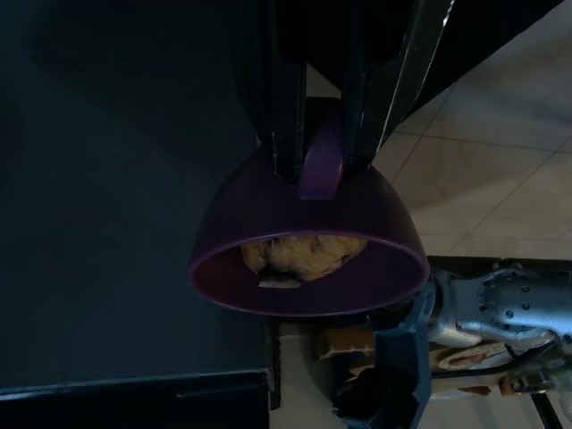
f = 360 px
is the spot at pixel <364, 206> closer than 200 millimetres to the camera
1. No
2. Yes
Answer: 2. Yes
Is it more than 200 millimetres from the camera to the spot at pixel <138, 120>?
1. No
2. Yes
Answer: 2. Yes
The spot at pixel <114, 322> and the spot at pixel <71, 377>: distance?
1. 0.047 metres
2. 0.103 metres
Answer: 1. 0.047 metres
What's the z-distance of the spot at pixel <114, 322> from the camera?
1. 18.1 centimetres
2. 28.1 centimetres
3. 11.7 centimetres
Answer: 2. 28.1 centimetres
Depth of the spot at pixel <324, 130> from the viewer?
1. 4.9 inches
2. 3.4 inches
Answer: 2. 3.4 inches
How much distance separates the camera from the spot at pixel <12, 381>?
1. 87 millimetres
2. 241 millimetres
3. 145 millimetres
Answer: 2. 241 millimetres
